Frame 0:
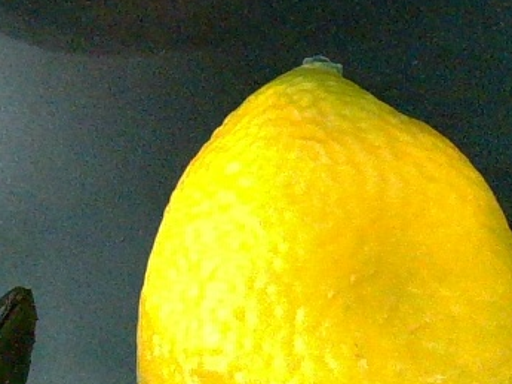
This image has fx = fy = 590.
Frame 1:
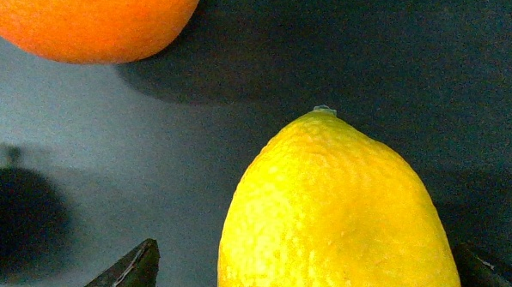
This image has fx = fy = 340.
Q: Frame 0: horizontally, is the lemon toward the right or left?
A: Right
